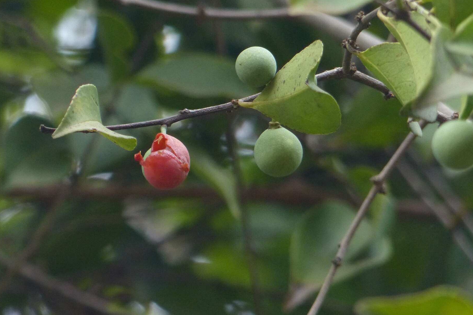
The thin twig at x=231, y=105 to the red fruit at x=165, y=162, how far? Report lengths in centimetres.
1.9 cm
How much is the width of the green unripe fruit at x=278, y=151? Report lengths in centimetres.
1.2 cm
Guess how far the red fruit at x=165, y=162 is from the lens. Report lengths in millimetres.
176 mm
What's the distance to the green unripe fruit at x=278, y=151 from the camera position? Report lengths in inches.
7.0 in
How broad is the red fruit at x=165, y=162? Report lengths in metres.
0.011 m
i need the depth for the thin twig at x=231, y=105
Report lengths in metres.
0.169 m
